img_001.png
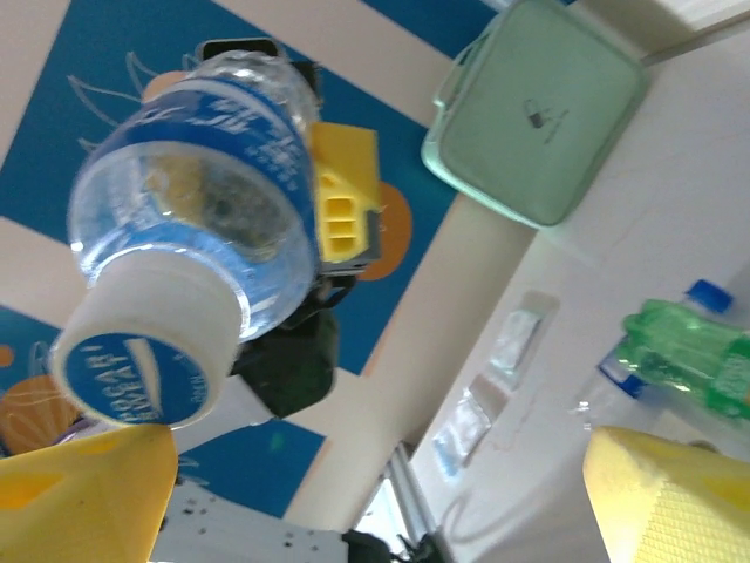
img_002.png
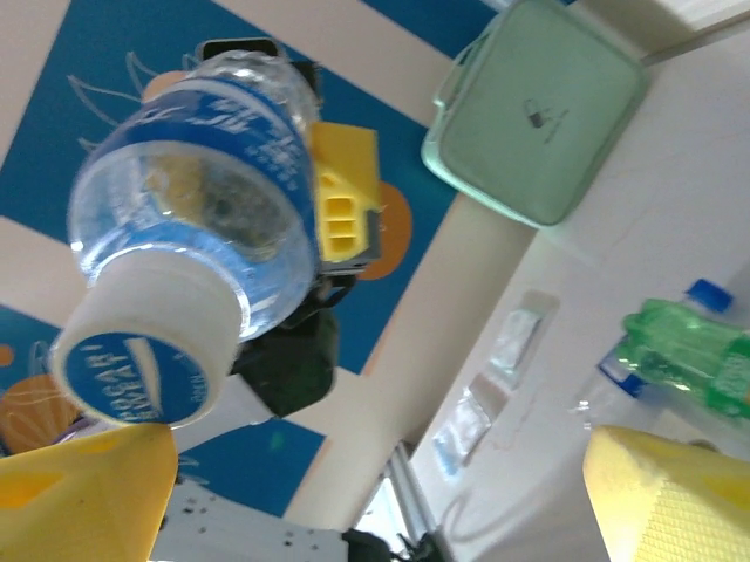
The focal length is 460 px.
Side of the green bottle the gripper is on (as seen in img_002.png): left
